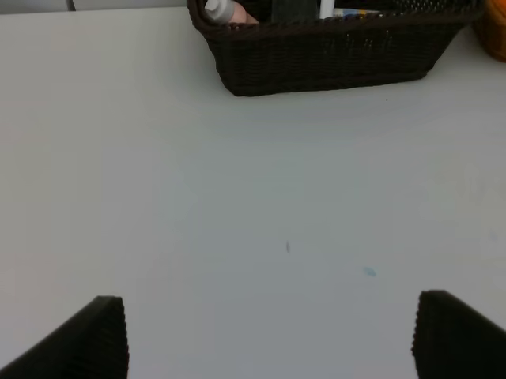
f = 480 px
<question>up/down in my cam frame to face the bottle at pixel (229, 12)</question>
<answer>up</answer>
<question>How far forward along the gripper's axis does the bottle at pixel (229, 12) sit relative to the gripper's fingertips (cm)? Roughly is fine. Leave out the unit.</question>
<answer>35</answer>
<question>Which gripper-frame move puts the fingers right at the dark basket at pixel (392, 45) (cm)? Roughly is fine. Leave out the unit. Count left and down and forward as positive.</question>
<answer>-13, -2, 37</answer>
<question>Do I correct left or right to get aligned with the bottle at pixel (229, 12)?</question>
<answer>left</answer>
